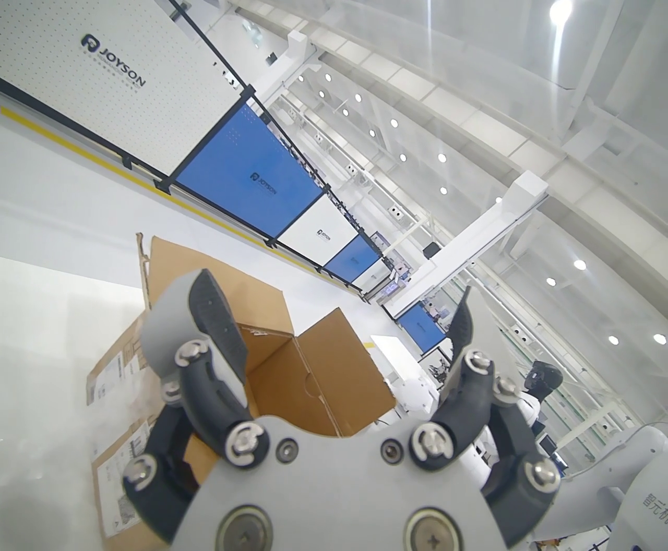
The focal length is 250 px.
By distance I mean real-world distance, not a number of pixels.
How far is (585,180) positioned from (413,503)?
6098mm

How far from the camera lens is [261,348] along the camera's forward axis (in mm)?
523

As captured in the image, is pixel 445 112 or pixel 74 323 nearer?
pixel 74 323

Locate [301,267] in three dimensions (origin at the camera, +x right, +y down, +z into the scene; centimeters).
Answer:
(-61.9, -11.6, 392.8)

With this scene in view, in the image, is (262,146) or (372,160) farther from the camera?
(372,160)

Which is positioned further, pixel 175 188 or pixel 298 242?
pixel 298 242

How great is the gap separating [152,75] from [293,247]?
241.1 cm

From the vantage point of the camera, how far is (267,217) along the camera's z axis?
10.005ft

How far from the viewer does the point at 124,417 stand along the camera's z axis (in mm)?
257

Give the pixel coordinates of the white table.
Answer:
(42, 324)

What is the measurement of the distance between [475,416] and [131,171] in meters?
2.673

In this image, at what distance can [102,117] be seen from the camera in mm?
1585

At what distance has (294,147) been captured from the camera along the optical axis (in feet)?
8.435

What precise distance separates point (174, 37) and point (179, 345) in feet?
7.737

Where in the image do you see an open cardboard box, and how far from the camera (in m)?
(313,376), 0.511 m

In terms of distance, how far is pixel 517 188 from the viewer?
4442 millimetres

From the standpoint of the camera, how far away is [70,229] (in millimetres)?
1172

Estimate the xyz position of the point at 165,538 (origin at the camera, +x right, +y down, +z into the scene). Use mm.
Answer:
(-41, 61, 52)

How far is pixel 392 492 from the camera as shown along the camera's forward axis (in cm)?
5.0
